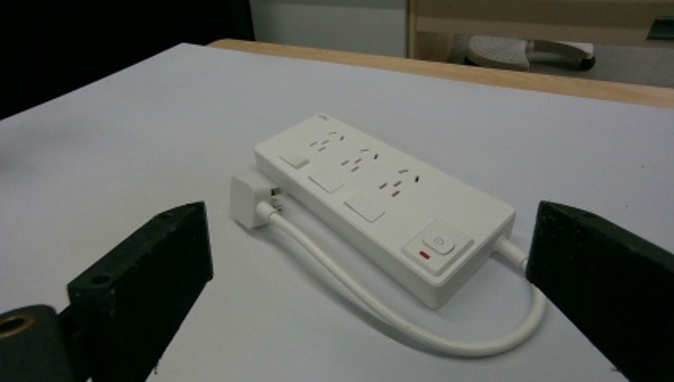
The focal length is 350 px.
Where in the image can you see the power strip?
(382, 198)

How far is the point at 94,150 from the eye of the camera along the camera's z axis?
0.41m

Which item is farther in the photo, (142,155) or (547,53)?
(547,53)

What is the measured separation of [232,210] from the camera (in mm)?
280

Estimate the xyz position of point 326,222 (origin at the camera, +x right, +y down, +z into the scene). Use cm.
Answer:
(-0.8, 2.4, 26.9)

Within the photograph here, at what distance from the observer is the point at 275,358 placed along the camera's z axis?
196 millimetres

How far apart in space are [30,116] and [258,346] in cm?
54.2

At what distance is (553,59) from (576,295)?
83.76 inches

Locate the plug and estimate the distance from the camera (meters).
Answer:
(248, 199), 0.260 meters

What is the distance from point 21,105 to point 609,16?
69.22 inches

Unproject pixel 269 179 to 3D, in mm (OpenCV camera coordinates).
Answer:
(-63, -11, 325)

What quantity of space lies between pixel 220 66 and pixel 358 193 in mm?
435

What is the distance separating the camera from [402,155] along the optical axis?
11.37 inches

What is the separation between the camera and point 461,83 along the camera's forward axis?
16.75 inches

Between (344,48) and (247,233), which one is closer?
(247,233)

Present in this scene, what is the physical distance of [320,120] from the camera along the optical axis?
349 mm

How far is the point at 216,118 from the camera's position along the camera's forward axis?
0.43 metres

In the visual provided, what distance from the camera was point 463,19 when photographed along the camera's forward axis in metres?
1.35

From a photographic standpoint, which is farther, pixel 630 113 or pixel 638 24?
pixel 638 24
